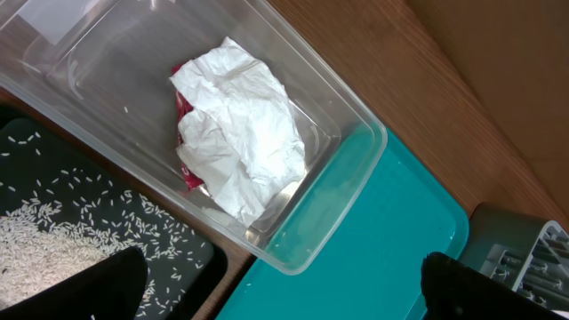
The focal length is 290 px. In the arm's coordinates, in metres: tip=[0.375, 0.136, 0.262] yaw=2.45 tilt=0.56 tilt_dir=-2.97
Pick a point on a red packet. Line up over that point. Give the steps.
Red packet: at (184, 169)
Going straight down, the gripper lands at: (204, 185)
Error right in the image ≈ -0.019 m
Error up in the image ≈ 0.017 m
Image right, in the arm's axes = (cos(yaw), sin(yaw)) = (cos(2.45), sin(2.45)) = (-0.770, 0.638)
Image up, in the arm's axes = (-sin(yaw), cos(yaw)) = (-0.638, -0.770)
Move = error right · image right + error up · image up = -0.019 · (-0.770, 0.638) + 0.017 · (-0.638, -0.770) = (0.004, -0.025) m
Goal = tip + move = (0.375, 0.136) + (0.004, -0.025) = (0.379, 0.111) m
Length of the move = √(0.004² + (-0.025)²) = 0.025 m
Lined up before moving (within 0.02 m)? 0.025 ≥ 0.02, so no
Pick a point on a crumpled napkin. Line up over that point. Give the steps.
Crumpled napkin: at (240, 129)
Going straight down, the gripper lands at: (204, 185)
Error right in the image ≈ 0.036 m
Error up in the image ≈ 0.058 m
Image right, in the arm's axes = (cos(yaw), sin(yaw)) = (cos(2.45), sin(2.45)) = (-0.770, 0.638)
Image up, in the arm's axes = (-sin(yaw), cos(yaw)) = (-0.638, -0.770)
Move = error right · image right + error up · image up = 0.036 · (-0.770, 0.638) + 0.058 · (-0.638, -0.770) = (-0.065, -0.022) m
Goal = tip + move = (0.375, 0.136) + (-0.065, -0.022) = (0.310, 0.114) m
Length of the move = √((-0.065)² + (-0.022)²) = 0.069 m
Lined up before moving (within 0.02 m)? 0.069 ≥ 0.02, so no
